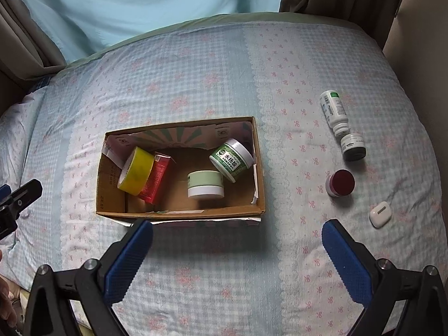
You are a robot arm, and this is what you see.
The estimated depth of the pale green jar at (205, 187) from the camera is 13.4 inches.
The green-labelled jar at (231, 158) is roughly 2.4 inches across.
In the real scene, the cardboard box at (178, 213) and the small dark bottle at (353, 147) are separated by 13.9 inches, point to point.
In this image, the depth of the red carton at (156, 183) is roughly 14.5 inches.
